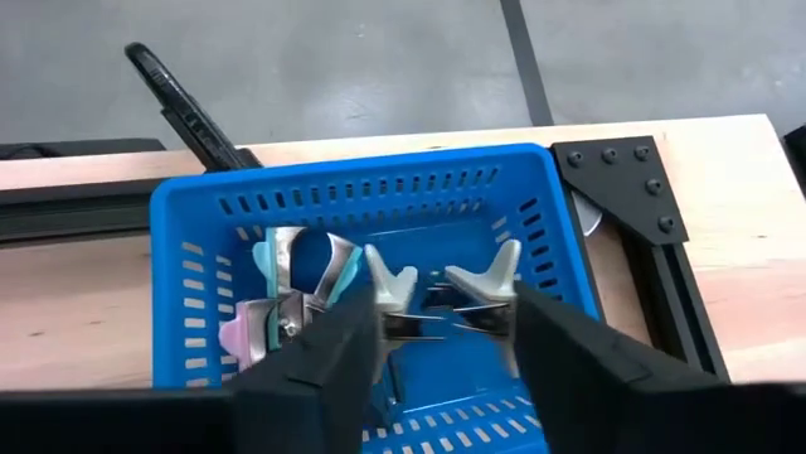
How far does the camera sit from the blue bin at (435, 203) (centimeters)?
19.4

